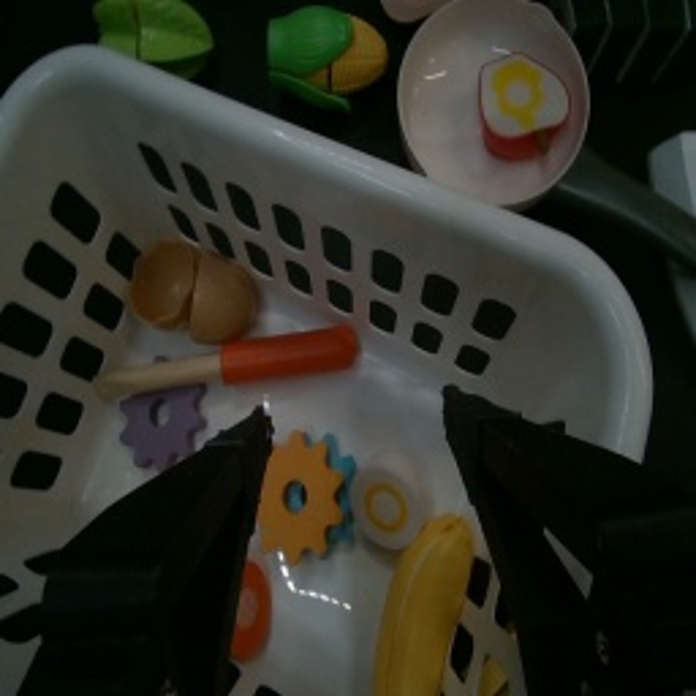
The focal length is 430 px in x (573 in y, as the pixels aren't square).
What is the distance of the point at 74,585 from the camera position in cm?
6.9

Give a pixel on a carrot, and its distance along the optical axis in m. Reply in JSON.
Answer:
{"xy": [273, 357], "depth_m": 0.226}

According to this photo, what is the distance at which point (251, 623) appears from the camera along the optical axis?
0.212 meters

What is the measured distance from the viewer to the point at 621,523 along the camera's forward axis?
0.072 m

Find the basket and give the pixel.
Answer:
(517,300)
